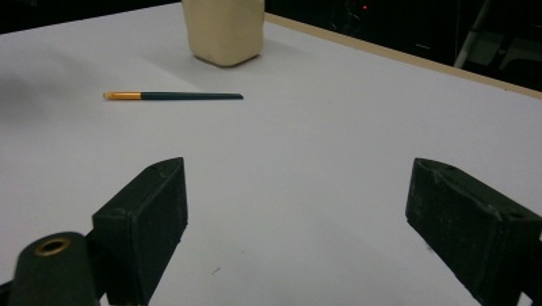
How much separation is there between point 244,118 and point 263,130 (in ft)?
0.09

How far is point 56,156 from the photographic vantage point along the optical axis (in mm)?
242

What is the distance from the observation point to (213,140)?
0.27 m

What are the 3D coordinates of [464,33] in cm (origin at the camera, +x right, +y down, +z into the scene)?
(96.4, -59.9, 146.5)

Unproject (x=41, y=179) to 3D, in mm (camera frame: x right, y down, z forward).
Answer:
(-175, 20, 223)

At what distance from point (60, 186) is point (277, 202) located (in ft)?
0.53

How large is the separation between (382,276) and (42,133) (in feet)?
0.99

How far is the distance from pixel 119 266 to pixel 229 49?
33.6 centimetres

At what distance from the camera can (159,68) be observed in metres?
0.38

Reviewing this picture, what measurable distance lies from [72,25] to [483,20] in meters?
1.59

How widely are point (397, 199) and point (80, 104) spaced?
12.46 inches

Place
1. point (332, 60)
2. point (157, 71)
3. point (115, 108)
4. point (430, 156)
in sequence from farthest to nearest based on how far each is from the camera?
point (332, 60)
point (157, 71)
point (115, 108)
point (430, 156)

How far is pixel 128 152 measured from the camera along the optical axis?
24.9 cm

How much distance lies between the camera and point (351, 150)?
261 mm

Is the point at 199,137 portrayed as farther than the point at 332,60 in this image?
No

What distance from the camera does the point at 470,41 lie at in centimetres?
138.0

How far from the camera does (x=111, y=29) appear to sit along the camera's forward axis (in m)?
0.49

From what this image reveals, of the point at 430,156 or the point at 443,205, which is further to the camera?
the point at 430,156

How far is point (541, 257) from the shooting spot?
63 mm

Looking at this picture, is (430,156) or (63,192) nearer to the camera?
(63,192)

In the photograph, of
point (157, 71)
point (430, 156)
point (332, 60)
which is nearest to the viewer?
point (430, 156)

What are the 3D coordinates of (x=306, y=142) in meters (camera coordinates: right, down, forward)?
(0.032, -0.009, 0.267)

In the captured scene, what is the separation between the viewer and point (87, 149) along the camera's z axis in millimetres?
251
